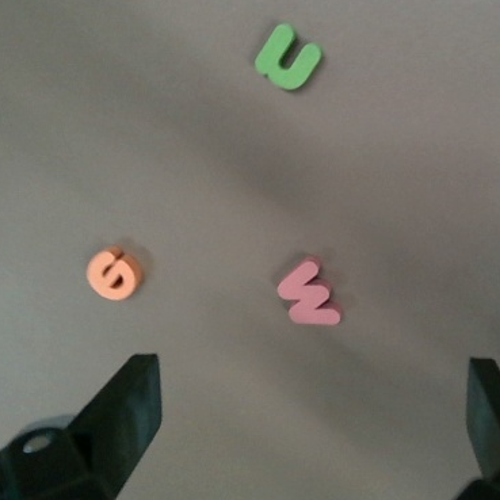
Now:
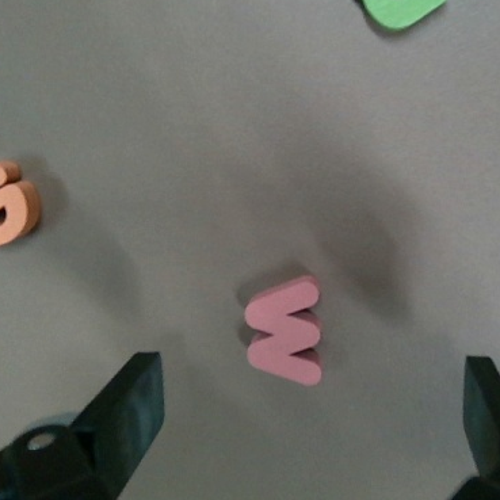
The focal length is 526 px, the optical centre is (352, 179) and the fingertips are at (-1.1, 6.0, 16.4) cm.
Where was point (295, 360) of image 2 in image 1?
[320, 311]
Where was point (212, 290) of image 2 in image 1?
[255, 283]
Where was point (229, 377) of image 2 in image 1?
[285, 333]
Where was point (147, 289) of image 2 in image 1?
[218, 295]
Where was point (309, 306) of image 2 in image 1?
[315, 276]
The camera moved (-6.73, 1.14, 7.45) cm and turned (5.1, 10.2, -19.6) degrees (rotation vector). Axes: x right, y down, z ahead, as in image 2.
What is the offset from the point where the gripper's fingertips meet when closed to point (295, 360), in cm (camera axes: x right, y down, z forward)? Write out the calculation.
In image 1: (320, 311)
Lens distortion: small
Corrected for the turn = (320, 311) rotated by (-5.1, -10.2, 19.6) degrees = (170, 331)
Disparity in x = 170 - 295 = -125 px
Pixels from centre = 170 - 352 = -182 px
Depth = (focal length * move right - pixels from centre * move ahead) / disparity = (526 * (-6.73) - (-182) * 7.45) / (-125) = (-3539.98 - (-1355.9)) / (-125) = -2184.08 / (-125) = 17.5 cm
Right of the camera = (x - centre x) * depth / focal length = (295 - 352) * 17.5 / 526 = -1.9 cm
Down from the camera = (y - centre y) * depth / focal length = (360 - 179) * 17.5 / 526 = 6.0 cm
Offset = (right, down, depth) - fingertips = (-1.9, 6.0, 17.5) - (-1.1, 6.0, 16.4) = (-0.8, 0.0, 1.1) cm
Would closing now pinch that exact spot? maybe
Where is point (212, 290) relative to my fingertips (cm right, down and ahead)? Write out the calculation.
In image 1: (255, 283)
Lens distortion: small
Corrected for the turn = (255, 283) rotated by (-5.1, -10.2, 19.6) degrees = (112, 281)
Disparity in x = 112 - 212 = -100 px
Pixels from centre = 112 - 352 = -240 px
Depth = (focal length * move right - pixels from centre * move ahead) / disparity = (526 * (-6.73) - (-240) * 7.45) / (-100) = (-3539.98 - (-1788)) / (-100) = -1751.98 / (-100) = 17.5 cm
Right of the camera = (x - centre x) * depth / focal length = (212 - 352) * 17.5 / 526 = -4.7 cm
Down from the camera = (y - centre y) * depth / focal length = (290 - 179) * 17.5 / 526 = 3.7 cm
Offset = (right, down, depth) - fingertips = (-4.7, 3.7, 17.5) - (-1.1, 6.0, 16.4) = (-3.6, -2.3, 1.1) cm
Would closing now pinch that exact spot? no
